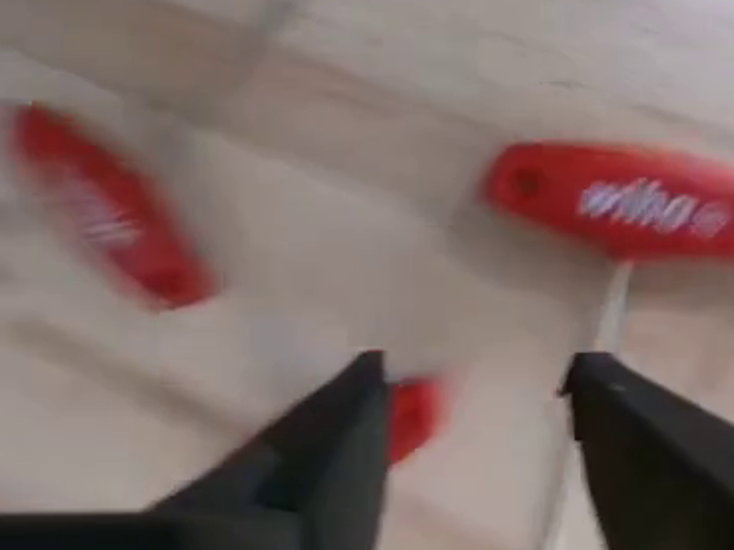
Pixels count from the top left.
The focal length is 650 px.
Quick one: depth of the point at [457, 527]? About 18.2 cm.
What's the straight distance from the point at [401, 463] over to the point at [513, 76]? That's roughly 10.9 cm.
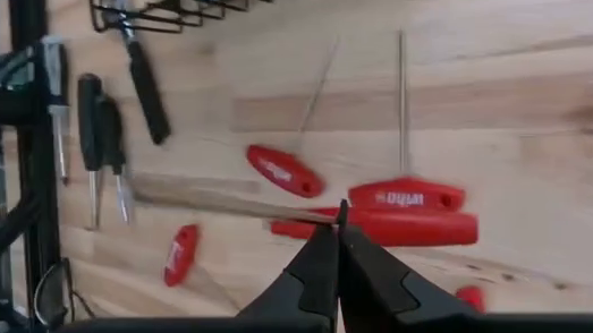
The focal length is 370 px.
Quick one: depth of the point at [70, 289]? About 54.1 cm.
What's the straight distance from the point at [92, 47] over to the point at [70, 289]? That's roughly 34.9 cm.
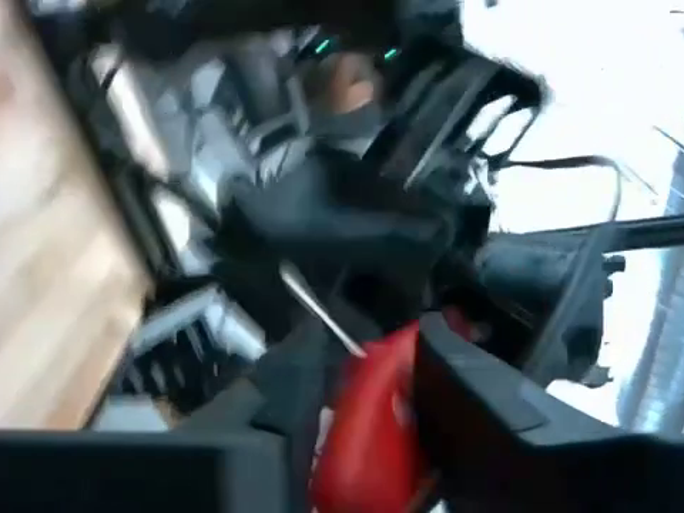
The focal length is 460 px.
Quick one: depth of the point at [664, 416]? About 299.6 cm.
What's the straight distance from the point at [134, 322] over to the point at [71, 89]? That's roughly 29.1 cm.
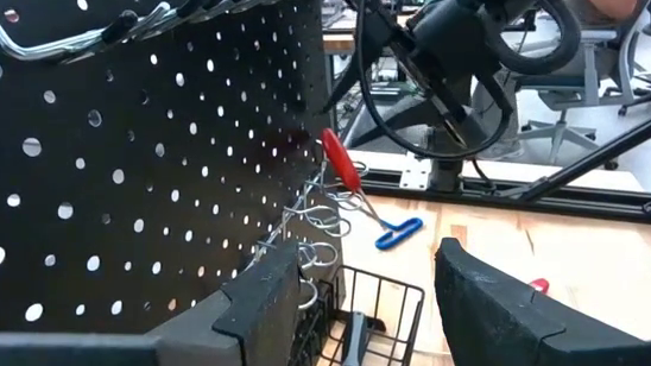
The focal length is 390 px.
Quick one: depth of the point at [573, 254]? About 57.5 cm.
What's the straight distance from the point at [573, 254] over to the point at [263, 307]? That's roughly 64.6 cm.
